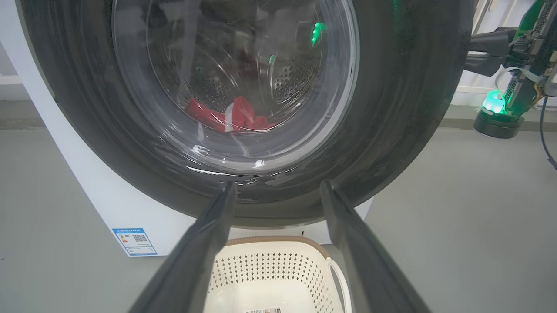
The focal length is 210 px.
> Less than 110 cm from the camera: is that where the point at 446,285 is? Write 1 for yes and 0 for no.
1
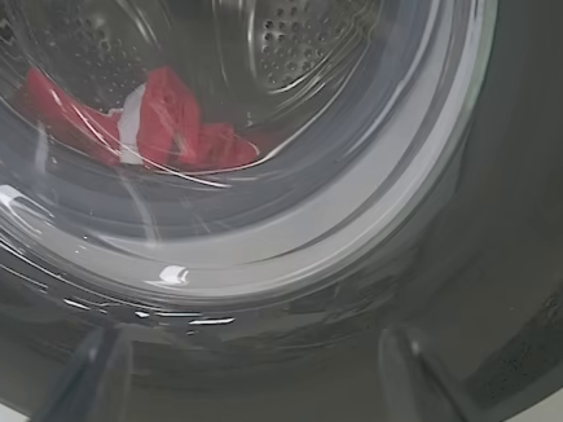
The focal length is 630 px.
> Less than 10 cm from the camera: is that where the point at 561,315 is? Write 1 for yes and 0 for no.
0
